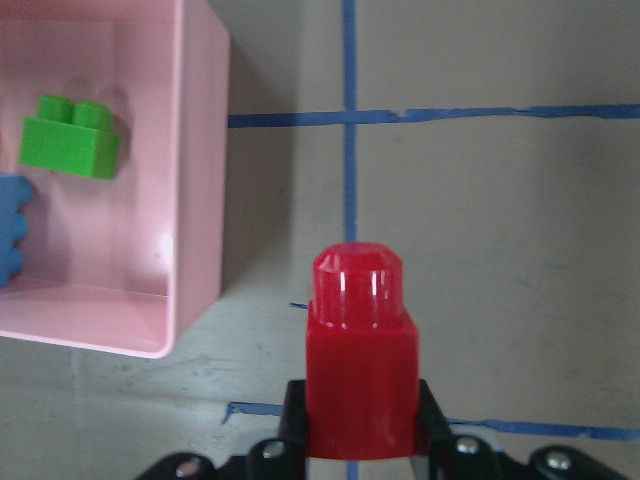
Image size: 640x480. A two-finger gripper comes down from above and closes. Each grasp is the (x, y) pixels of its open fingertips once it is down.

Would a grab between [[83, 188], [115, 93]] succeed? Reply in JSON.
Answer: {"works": true}

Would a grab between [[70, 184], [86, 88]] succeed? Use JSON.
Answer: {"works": true}

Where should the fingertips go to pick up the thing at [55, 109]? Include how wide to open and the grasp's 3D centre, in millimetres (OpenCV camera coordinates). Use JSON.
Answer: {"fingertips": [[84, 189], [85, 84]], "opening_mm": 85, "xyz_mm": [-195, -84, 382]}

